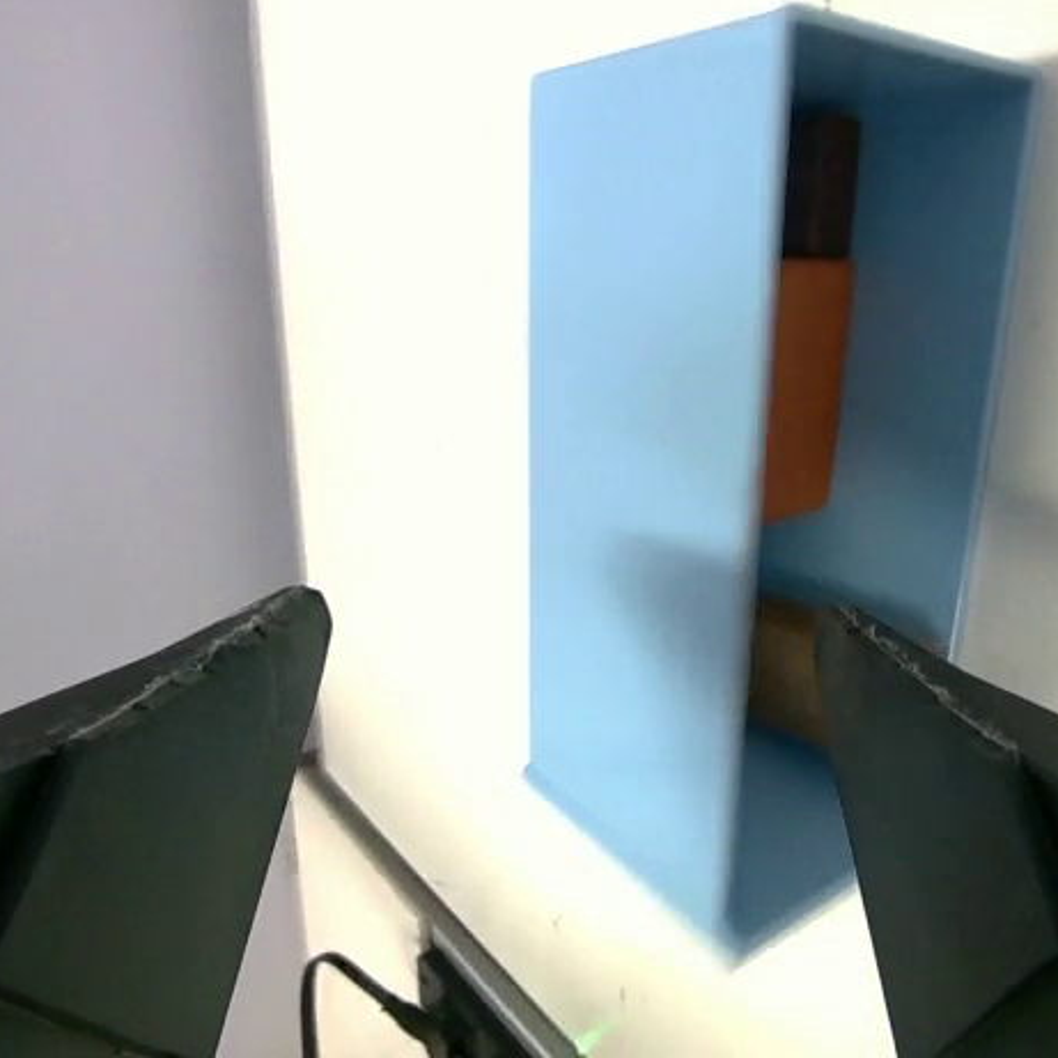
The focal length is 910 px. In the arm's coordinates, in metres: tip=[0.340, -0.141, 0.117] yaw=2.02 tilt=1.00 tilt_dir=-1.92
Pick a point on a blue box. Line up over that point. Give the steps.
Blue box: at (659, 138)
Going straight down, the gripper lands at: (694, 578)
Offset right in the picture ≈ -0.010 m
Offset up in the picture ≈ 0.079 m
Picture right, in the arm's axes = (cos(yaw), sin(yaw)) = (cos(2.02), sin(2.02)) = (-0.434, 0.901)
Picture up, in the arm's axes = (-sin(yaw), cos(yaw)) = (-0.901, -0.434)
Move = offset right × picture right + offset up × picture up = -0.010 × (-0.434, 0.901) + 0.079 × (-0.901, -0.434) = (-0.067, -0.043) m
New position = tip + move = (0.340, -0.141) + (-0.067, -0.043) = (0.273, -0.184) m
Length of the move = √((-0.067)² + (-0.043)²) = 0.080 m
Lined up already (within 0.02 m)? 0.080 ≥ 0.02, so no
